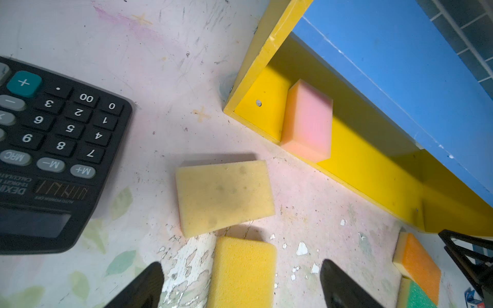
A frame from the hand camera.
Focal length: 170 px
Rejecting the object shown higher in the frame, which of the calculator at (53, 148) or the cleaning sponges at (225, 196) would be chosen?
The cleaning sponges
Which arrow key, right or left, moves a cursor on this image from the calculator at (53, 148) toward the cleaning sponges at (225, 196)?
Right
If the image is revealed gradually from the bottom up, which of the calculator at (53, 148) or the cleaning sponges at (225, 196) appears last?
The calculator
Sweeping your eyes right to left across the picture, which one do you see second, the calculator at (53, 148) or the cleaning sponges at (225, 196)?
The calculator
